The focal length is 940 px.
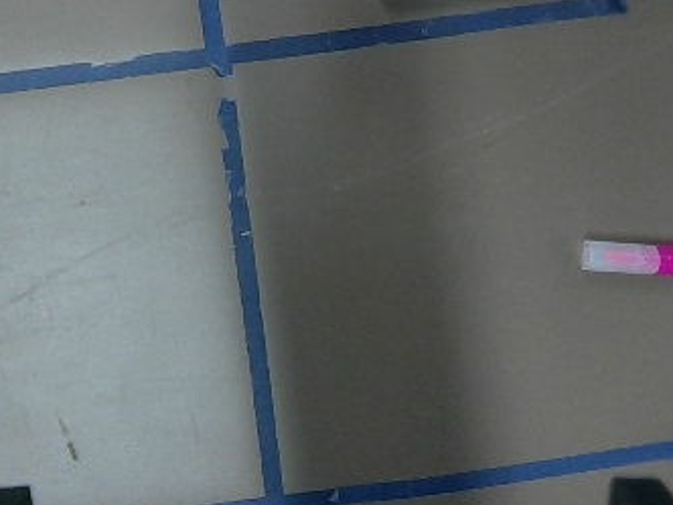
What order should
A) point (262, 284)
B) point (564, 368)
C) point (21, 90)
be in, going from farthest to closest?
point (564, 368) → point (262, 284) → point (21, 90)

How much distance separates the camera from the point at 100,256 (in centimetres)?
47.1

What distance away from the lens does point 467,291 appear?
1.636 ft

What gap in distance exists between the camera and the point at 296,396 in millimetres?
501

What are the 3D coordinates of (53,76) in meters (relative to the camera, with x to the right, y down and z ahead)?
(-0.139, -0.086, 0.447)

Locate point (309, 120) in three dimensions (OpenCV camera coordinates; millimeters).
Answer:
(-14, -66, 468)

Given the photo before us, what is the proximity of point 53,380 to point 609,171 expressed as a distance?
30.5 cm

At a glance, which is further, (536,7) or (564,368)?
(564,368)

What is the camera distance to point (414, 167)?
1.574 feet

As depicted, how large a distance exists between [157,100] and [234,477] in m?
0.203

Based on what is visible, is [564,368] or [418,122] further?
[564,368]

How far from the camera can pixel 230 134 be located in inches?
18.28

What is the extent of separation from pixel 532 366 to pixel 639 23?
18.4 centimetres

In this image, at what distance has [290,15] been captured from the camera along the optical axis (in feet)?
1.490

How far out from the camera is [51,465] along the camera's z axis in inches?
19.43

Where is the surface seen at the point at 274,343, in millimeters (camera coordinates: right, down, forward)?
(-32, 47, 493)

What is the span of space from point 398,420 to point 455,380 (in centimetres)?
3.7

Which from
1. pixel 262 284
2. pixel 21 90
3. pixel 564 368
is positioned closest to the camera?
pixel 21 90

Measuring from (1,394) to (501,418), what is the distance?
0.862ft

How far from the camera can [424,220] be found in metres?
0.487

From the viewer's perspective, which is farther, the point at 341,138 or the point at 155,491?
the point at 155,491

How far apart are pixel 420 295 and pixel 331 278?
0.047m

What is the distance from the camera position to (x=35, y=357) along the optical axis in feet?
1.571
